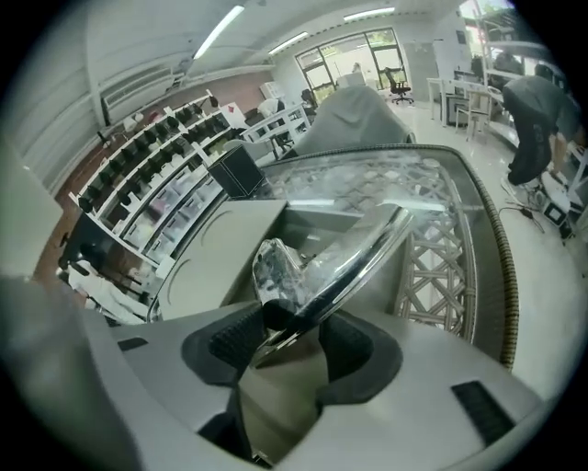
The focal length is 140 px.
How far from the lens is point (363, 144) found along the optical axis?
522 mm

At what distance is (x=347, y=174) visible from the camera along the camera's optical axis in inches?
9.67

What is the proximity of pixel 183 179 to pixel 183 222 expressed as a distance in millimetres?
710

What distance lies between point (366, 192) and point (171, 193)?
2.59 m

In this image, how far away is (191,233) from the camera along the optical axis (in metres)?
2.07

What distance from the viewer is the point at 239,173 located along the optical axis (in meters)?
0.33

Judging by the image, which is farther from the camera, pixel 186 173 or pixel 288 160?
pixel 186 173

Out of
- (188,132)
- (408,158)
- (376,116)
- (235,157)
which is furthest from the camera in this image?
(188,132)

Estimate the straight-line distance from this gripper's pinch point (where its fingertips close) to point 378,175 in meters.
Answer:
0.24

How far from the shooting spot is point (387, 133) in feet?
1.28

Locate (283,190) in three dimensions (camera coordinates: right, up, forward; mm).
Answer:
(-18, 96, 315)

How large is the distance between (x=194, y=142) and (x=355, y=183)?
116.67 inches

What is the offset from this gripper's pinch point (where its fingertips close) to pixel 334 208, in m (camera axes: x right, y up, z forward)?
(0.077, 0.091, 0.107)

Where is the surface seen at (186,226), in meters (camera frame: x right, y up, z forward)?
(-1.773, 0.086, 1.996)

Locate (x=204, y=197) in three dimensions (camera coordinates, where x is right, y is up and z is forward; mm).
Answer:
(-1595, 636, 2253)

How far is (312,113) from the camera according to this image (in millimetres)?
3447

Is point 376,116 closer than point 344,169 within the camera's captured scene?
No

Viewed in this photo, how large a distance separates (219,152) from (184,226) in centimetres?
169.8

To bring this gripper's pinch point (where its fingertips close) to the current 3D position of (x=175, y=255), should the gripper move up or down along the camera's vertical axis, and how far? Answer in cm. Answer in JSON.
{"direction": "down", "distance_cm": 32.5}

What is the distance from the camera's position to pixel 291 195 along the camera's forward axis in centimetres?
28.9

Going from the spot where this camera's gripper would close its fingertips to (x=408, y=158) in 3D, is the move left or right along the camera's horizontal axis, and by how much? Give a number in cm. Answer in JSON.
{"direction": "right", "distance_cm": 22.7}

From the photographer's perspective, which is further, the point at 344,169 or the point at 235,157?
the point at 235,157

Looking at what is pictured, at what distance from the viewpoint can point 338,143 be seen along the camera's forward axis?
1.867 feet

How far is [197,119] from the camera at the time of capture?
184.5 centimetres

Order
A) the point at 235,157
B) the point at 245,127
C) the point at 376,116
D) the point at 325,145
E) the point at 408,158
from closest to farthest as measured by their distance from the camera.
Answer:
the point at 408,158 → the point at 235,157 → the point at 376,116 → the point at 325,145 → the point at 245,127

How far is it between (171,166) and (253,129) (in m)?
1.50

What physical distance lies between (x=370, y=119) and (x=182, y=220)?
2.62 metres
